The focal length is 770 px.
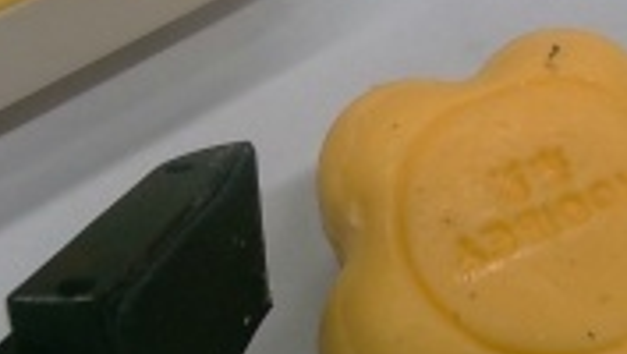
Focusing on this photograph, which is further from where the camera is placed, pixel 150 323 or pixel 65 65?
pixel 65 65

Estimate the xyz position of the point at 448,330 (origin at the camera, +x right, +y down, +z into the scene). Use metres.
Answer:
(0.015, 0.018, 0.087)

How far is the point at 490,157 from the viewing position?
9.5 centimetres

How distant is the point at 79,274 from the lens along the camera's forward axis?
7.2cm

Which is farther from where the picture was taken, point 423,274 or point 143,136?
point 143,136

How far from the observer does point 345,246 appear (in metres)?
0.101

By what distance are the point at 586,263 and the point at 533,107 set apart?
22mm

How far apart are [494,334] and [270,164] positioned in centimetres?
6.5

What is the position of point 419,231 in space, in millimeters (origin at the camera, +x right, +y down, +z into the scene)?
(13, 7, 92)

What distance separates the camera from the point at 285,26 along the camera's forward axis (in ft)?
0.505

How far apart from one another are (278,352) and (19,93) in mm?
63

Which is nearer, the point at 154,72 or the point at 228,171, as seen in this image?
the point at 228,171

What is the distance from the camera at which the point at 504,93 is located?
0.099m

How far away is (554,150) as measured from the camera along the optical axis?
94 mm

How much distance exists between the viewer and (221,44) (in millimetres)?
154

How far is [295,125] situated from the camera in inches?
5.63

